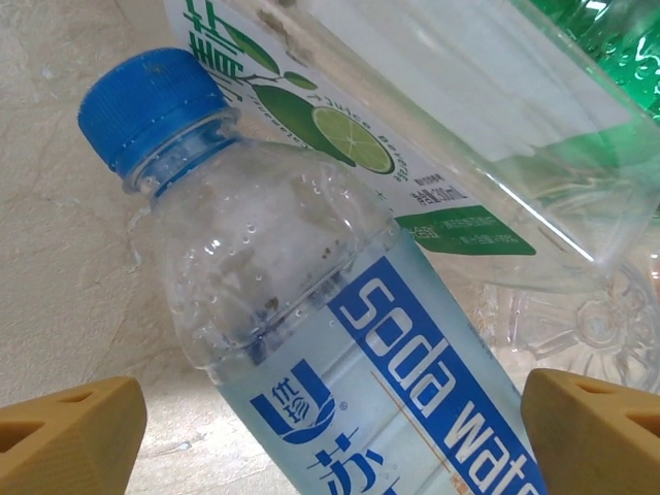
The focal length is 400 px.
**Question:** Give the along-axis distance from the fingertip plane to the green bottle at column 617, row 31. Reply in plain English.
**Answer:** 40 millimeters more.

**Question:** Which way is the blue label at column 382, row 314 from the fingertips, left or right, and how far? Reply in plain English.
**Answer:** Around 11 millimeters to the right.

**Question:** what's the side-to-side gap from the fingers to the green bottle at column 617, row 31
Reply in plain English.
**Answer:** 69 millimeters to the right, more or less.

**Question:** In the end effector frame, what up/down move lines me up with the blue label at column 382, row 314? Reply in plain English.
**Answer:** Looks like 23 millimeters up.

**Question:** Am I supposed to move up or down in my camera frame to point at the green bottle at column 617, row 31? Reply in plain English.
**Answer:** That's a move up.

